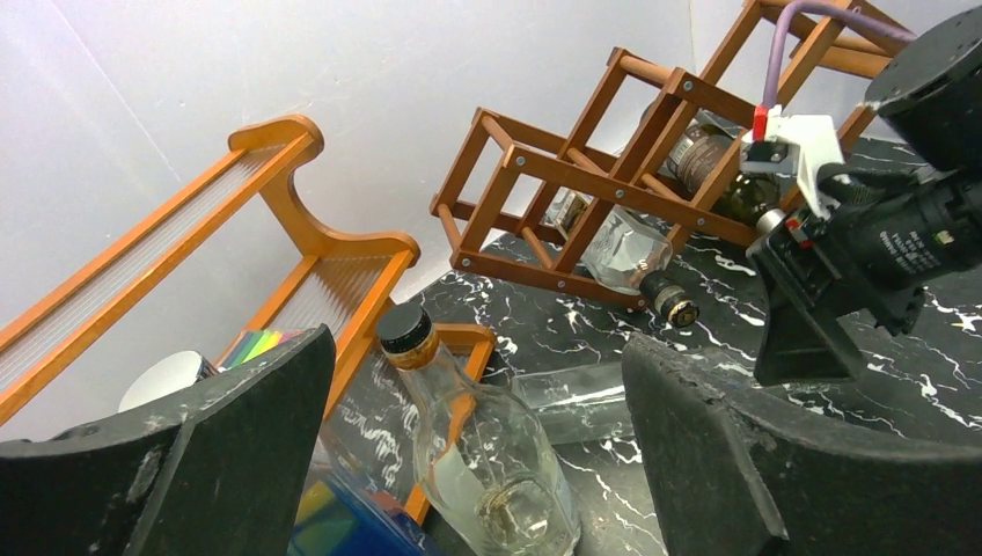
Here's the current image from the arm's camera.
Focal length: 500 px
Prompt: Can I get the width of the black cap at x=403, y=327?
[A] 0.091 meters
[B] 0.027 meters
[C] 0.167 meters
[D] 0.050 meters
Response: [B] 0.027 meters

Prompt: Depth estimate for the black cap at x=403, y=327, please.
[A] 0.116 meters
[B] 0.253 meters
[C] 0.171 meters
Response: [B] 0.253 meters

